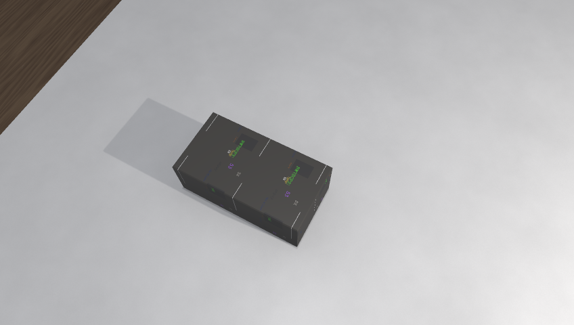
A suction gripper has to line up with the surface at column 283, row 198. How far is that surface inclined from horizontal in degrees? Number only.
0

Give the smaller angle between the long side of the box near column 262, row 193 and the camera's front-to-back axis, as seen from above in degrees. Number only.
60

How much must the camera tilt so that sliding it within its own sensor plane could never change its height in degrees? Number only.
27

